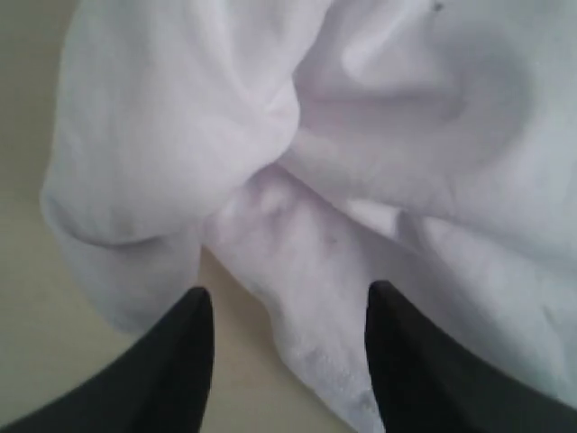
Quick one: depth of the surface at [347, 207], in centimetres?
roughly 18.5 centimetres
In this picture, how far from the camera is the surface at [389, 124], in centimetres?
roughly 17.8 centimetres
Give me the depth of the surface at [51, 23]. Give it in centimetres.
roughly 23.1 centimetres
The surface at [362, 102]: more than 30 centimetres from the lens or not? Yes or no?
no
How much distance separates the camera from the surface at [311, 151], in centimetres?
roughly 18.8 centimetres
is the camera less than 2.8 centimetres away from the surface at [534, 410]
Yes or no?
no
Is distance camera to the surface at [394, 293] smaller than 17 centimetres? Yes or no?
yes
